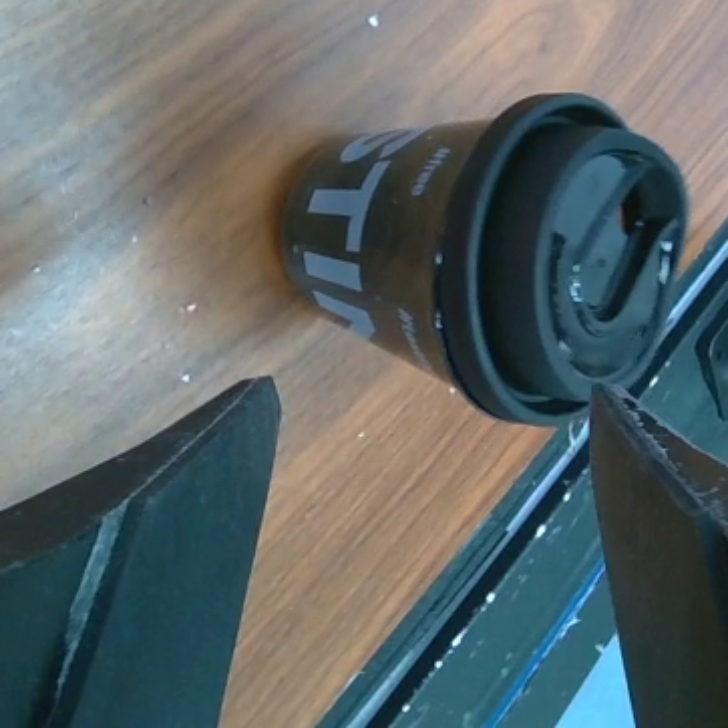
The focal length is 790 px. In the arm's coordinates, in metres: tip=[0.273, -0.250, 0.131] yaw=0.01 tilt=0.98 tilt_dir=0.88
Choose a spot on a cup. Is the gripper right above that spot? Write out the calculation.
Cup: at (497, 250)
Spot straight below the gripper: (155, 300)
Gap right in the picture ≈ 0.040 m
Gap up in the picture ≈ 0.023 m
Picture right, in the arm's axes = (cos(yaw), sin(yaw)) = (cos(0.01), sin(0.01)) = (1.000, 0.010)
Picture up, in the arm's axes = (-sin(yaw), cos(yaw)) = (-0.010, 1.000)
Move = gap right × picture right + gap up × picture up = 0.040 × (1.000, 0.010) + 0.023 × (-0.010, 1.000) = (0.040, 0.023) m
Target = tip + move = (0.273, -0.250) + (0.040, 0.023) = (0.313, -0.227) m
Distance to move = √(0.040² + 0.023²) = 0.046 m
Lined up (within 0.02 m)? 0.046 ≥ 0.02, so no
